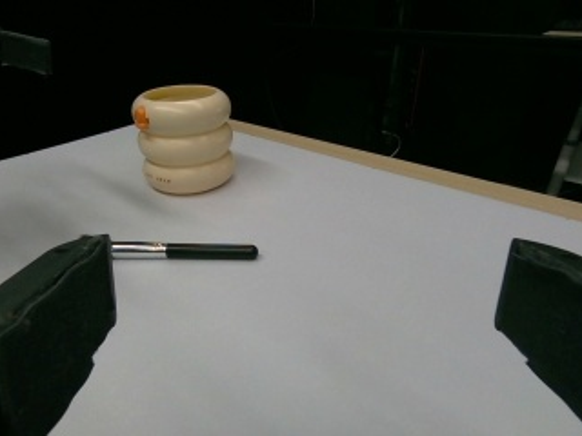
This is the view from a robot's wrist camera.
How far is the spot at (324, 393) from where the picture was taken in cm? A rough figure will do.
around 22cm
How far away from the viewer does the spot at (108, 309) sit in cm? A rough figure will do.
around 8cm
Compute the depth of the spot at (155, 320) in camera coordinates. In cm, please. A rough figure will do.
around 26cm
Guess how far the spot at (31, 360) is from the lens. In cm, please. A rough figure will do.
around 6cm
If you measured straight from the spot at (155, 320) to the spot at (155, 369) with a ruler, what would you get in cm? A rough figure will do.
around 4cm
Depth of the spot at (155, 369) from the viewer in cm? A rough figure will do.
around 23cm
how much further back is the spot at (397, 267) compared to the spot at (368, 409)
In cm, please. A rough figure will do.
around 11cm
